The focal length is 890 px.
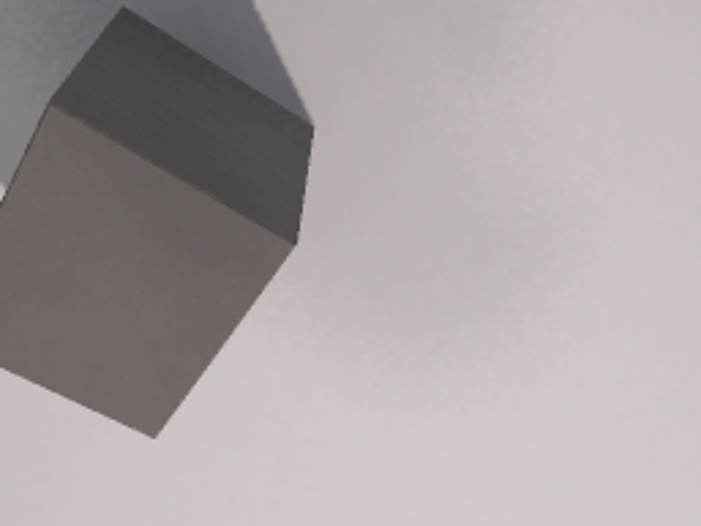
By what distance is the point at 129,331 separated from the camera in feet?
0.959

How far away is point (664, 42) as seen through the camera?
13.00 inches

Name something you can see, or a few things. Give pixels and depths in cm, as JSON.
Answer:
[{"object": "box", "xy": [135, 227], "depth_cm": 27.2}]

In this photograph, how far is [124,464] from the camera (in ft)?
1.471

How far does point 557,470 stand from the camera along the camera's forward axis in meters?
0.443

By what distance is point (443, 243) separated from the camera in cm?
37.6
